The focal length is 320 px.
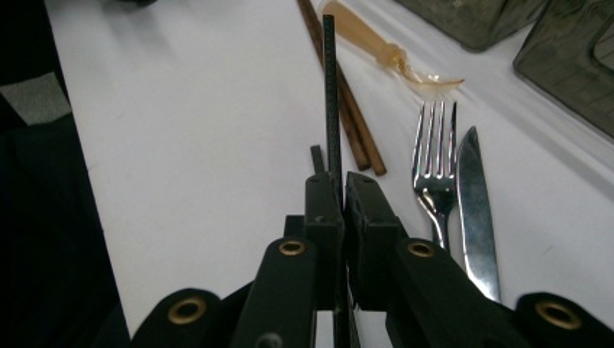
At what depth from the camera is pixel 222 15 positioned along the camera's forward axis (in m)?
0.281

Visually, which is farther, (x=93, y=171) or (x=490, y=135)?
(x=93, y=171)

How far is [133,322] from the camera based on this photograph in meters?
0.154

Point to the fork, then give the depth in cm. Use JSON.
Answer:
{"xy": [433, 155], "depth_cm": 17.9}

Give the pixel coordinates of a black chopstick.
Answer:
(330, 87)

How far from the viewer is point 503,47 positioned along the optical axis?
21.7 centimetres

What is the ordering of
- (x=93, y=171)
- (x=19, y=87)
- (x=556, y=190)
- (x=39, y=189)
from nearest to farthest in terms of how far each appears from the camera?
(x=556, y=190), (x=93, y=171), (x=39, y=189), (x=19, y=87)

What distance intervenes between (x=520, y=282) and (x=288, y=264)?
132 mm

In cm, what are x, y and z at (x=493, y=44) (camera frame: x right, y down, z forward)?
(13.0, -9.1, 21.6)

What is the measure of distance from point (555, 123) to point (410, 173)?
0.091m

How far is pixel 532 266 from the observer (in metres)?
0.145

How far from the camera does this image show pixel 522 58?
0.193 meters

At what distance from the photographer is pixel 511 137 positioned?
0.591 feet

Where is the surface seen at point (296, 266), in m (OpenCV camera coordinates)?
(-0.002, 0.018, 0.062)

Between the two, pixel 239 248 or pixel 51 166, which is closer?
pixel 239 248

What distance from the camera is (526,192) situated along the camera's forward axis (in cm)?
16.3

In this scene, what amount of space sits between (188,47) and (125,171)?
123mm

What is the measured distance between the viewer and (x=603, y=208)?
6.07 inches

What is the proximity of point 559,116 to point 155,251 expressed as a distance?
0.244 m
